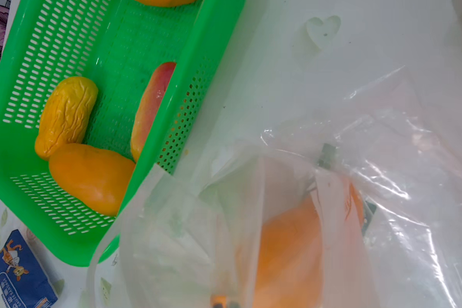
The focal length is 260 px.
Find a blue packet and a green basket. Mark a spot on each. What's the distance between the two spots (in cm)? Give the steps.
Blue packet: at (29, 297), depth ≈ 36.0 cm
Green basket: at (83, 31), depth ≈ 36.0 cm
Difference across the image ≈ 35.2 cm
Depth difference = 36.0 − 36.0 = 0.0 cm
Total distance = √(difference across the image² + depth difference²) = √(35.2² + 0.0²) = 35.2 cm
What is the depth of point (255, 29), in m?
0.296
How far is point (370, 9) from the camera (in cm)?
25.2
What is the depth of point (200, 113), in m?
0.314
